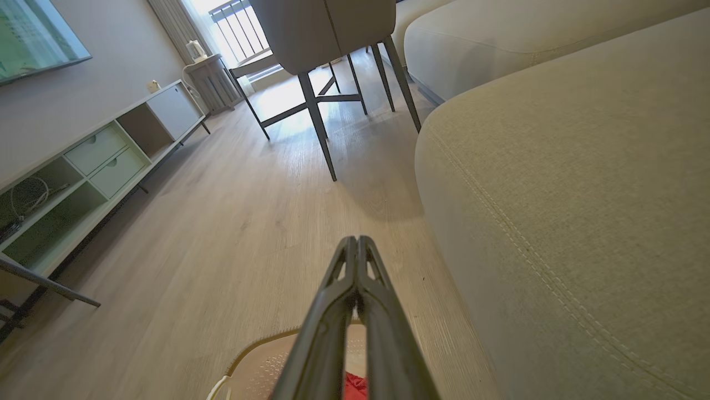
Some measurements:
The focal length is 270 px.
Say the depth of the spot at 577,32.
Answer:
I'd estimate 0.53 m.
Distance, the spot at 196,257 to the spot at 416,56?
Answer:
Looks like 1.27 m.
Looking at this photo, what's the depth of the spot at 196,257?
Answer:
It's roughly 1.04 m from the lens.
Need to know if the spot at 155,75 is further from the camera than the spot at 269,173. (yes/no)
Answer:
yes
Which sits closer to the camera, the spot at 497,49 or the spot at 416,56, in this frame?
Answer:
The spot at 497,49 is nearer.
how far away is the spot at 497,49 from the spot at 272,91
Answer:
About 3.00 m apart.
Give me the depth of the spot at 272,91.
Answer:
Its depth is about 3.19 m.
